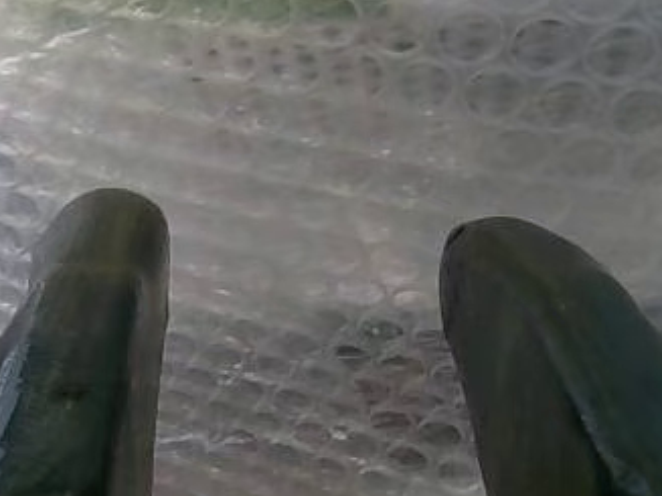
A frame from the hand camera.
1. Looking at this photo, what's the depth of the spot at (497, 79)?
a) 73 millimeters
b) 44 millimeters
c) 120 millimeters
c
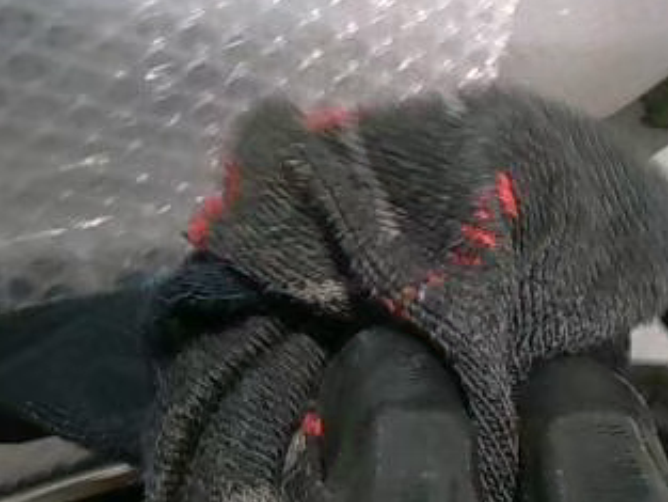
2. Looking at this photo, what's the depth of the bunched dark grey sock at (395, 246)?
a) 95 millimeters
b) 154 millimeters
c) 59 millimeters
a
